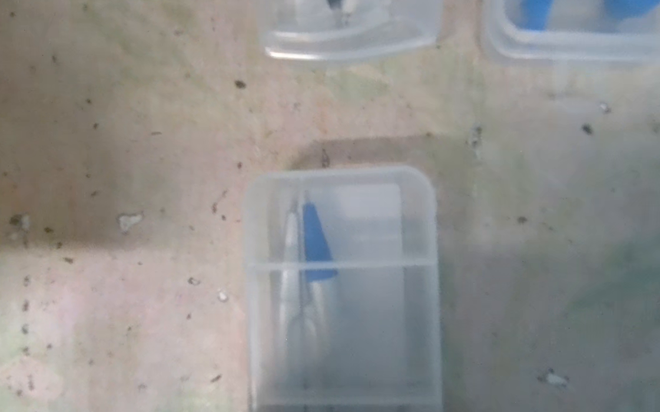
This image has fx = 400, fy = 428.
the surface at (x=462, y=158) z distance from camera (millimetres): 95
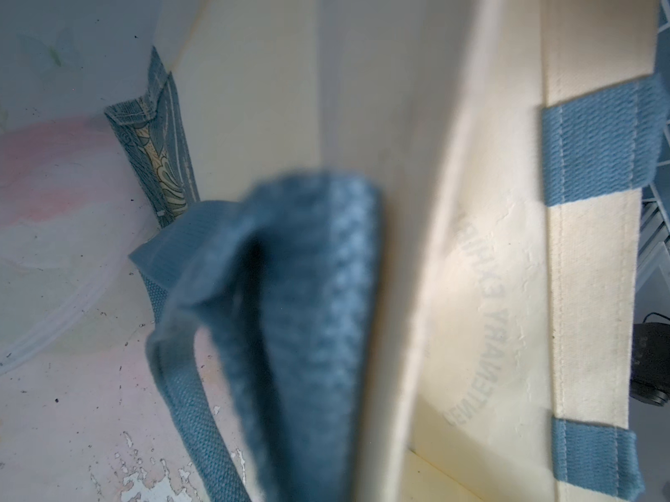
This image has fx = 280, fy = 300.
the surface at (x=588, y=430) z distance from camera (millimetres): 124
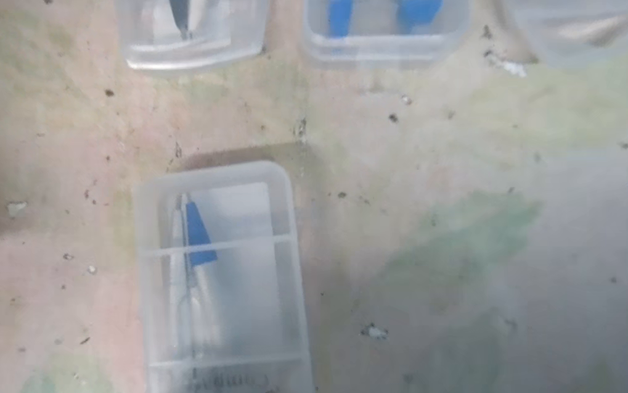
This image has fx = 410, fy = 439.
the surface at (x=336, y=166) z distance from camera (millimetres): 122
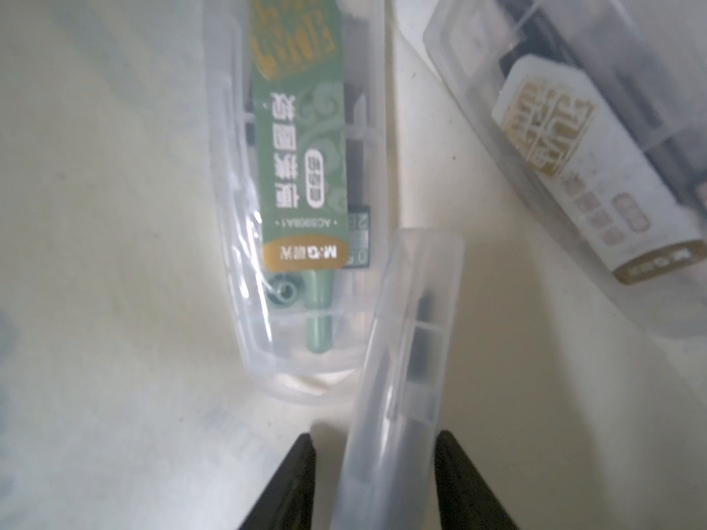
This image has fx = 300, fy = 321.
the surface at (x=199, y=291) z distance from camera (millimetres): 91
